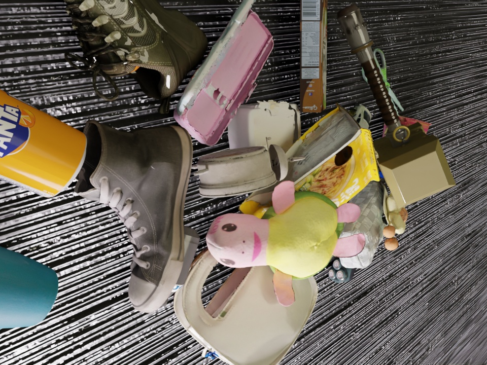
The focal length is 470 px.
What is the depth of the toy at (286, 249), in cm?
68.2
